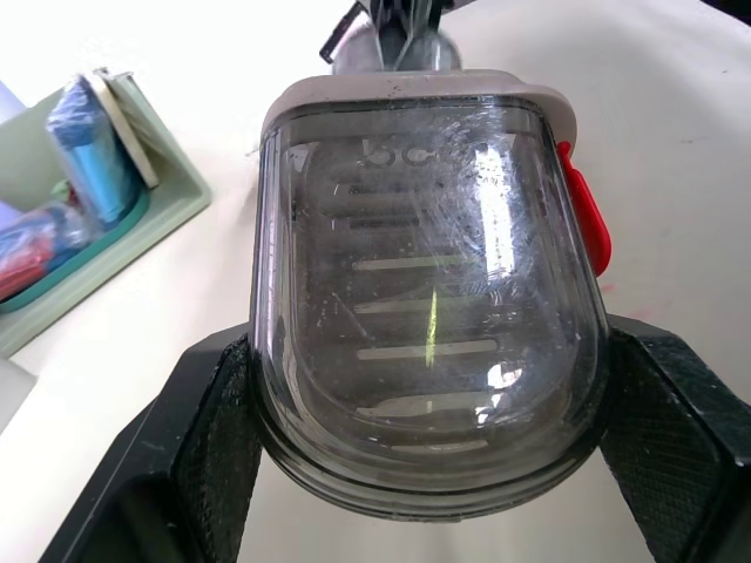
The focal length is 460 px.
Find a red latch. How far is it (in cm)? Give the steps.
Position in the image: (593, 228)
Edge pixels: (566, 142), (606, 268)
Size in pixels = √((606 − 566)² + (268 − 142)²) = 132 px
Real size ≈ 3.0 cm
Depth = focal length × real size / size in pixels = 460 × 3.0 / 132 = 10.5 cm
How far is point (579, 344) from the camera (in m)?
0.08
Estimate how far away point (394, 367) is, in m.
0.08
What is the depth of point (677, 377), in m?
0.07
